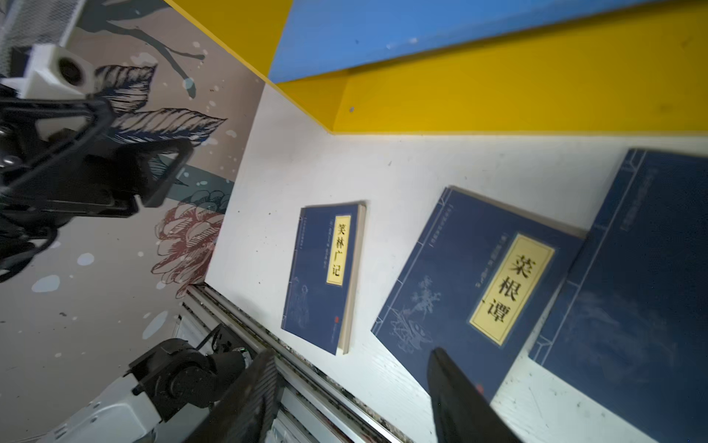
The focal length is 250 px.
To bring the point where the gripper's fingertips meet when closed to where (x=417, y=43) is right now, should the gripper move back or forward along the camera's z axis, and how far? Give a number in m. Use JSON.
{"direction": "forward", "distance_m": 0.098}

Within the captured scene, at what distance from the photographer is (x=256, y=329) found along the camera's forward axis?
45.0 cm

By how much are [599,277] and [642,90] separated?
15.1 cm

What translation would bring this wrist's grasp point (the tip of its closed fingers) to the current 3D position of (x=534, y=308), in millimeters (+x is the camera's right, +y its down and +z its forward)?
(156, 22, 118)

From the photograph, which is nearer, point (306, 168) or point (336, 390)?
point (336, 390)

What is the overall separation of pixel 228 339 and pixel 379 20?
516 millimetres

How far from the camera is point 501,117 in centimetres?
26.9

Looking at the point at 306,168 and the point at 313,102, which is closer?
the point at 313,102

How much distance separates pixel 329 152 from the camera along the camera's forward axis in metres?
0.437

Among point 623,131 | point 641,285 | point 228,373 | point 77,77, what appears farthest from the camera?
point 228,373

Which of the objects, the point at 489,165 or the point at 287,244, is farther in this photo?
the point at 287,244

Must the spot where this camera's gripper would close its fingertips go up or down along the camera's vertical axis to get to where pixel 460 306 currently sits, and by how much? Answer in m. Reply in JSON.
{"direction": "down", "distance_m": 0.033}

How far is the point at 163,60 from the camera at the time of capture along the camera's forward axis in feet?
1.773

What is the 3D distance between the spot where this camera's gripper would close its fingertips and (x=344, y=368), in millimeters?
262

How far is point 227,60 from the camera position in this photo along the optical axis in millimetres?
635

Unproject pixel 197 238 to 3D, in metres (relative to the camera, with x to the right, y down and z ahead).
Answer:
(-0.395, 0.050, 0.634)

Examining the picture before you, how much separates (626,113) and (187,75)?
0.749m

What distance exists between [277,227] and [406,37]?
36.4 cm

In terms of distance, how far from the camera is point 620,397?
177 millimetres

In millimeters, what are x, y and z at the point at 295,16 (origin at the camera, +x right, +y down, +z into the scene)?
(-73, -240, 317)

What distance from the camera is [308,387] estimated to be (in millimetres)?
346

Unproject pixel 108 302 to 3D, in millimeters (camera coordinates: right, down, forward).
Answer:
(-511, 165, 520)

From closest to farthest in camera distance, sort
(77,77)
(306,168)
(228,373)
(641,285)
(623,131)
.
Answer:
1. (641,285)
2. (623,131)
3. (77,77)
4. (228,373)
5. (306,168)

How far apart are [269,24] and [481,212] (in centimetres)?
33.2

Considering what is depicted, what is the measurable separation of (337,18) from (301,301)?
1.115 feet

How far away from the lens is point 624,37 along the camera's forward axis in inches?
8.74

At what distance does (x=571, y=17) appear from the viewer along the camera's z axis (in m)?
0.140
